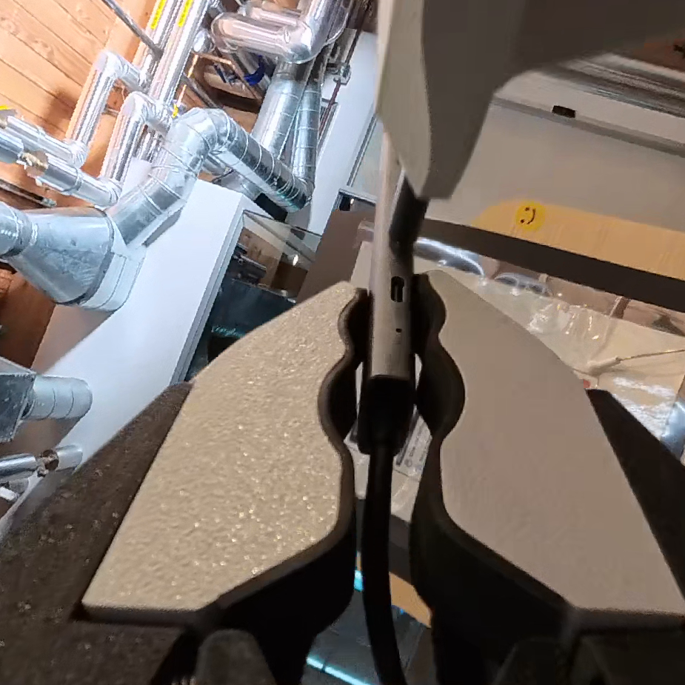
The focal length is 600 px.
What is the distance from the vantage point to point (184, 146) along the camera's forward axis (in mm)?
2850

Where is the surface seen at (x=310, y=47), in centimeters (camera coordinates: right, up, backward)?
(-14.7, 160.0, -320.8)

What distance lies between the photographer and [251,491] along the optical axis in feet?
0.26

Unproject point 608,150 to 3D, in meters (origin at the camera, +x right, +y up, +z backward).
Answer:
(1.846, 1.314, -3.897)

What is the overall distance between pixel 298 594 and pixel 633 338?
401 mm

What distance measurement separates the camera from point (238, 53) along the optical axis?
3.58m

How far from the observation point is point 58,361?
3183 millimetres

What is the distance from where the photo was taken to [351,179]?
4267 millimetres

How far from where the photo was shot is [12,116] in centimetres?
239.3

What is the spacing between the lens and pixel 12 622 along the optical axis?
0.215ft

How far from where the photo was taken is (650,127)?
3.76 m

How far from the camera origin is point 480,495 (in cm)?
7.5

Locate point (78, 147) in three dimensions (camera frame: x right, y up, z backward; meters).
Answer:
(-1.161, 0.878, -2.772)
